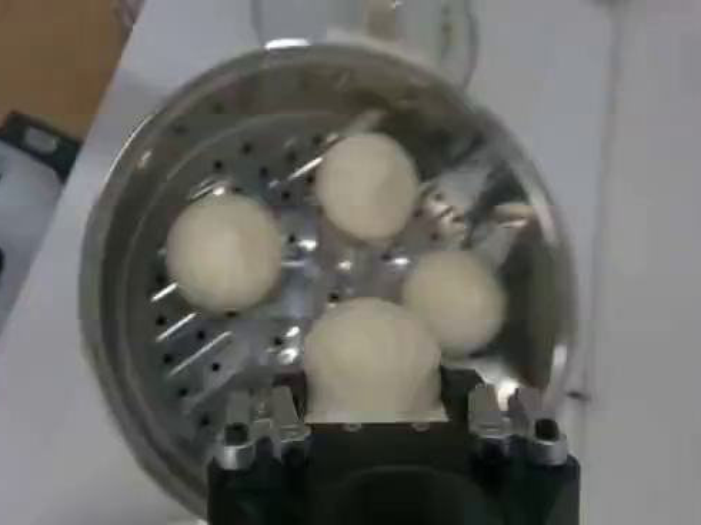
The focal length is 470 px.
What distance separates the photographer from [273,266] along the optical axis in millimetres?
296

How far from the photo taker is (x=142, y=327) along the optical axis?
0.964 ft

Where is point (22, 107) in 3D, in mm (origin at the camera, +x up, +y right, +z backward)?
(375, -798, -1127)

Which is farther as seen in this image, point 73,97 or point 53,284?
point 73,97

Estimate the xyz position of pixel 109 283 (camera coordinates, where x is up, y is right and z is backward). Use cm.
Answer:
(-1.2, -13.8, -26.5)

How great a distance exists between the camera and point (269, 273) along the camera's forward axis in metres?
0.292

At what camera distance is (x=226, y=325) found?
1.018ft

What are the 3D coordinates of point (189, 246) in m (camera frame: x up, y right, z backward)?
(0.010, -0.096, -0.277)

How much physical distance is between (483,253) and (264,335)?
0.177 meters

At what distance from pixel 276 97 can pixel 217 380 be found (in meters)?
0.195

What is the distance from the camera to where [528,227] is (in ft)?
1.052

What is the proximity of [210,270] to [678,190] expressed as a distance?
53.8 cm

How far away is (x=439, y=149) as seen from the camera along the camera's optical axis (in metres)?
0.363

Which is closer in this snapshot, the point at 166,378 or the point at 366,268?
the point at 166,378

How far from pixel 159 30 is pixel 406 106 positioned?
1.107 ft

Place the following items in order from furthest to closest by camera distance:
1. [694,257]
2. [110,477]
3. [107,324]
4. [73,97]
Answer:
[73,97] → [694,257] → [110,477] → [107,324]

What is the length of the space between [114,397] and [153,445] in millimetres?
33

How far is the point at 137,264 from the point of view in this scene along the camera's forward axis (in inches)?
11.84

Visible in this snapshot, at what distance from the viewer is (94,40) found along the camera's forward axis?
1.202 meters

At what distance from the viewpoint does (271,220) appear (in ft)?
0.998

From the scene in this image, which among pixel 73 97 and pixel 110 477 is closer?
pixel 110 477

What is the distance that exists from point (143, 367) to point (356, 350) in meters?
0.162

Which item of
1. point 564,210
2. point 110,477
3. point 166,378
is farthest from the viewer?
point 564,210
